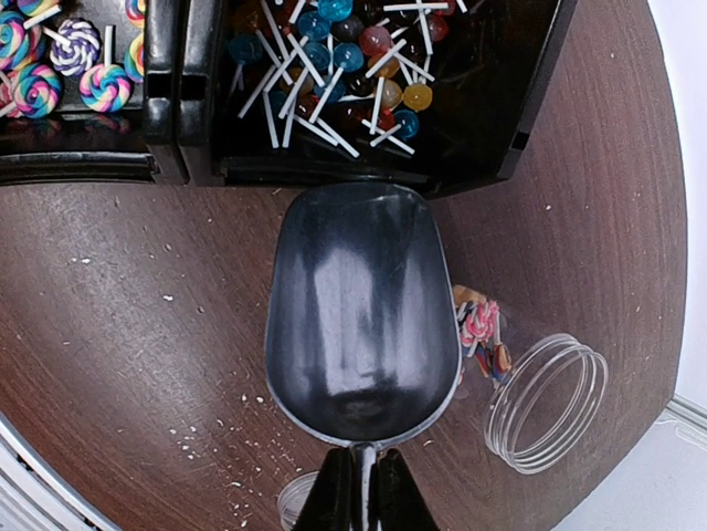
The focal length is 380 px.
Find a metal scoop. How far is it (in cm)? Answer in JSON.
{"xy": [361, 342], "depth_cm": 10.5}
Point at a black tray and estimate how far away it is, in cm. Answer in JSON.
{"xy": [494, 61], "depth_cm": 12.9}
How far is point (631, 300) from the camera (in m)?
0.343
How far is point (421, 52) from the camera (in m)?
0.157
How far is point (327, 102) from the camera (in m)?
0.159
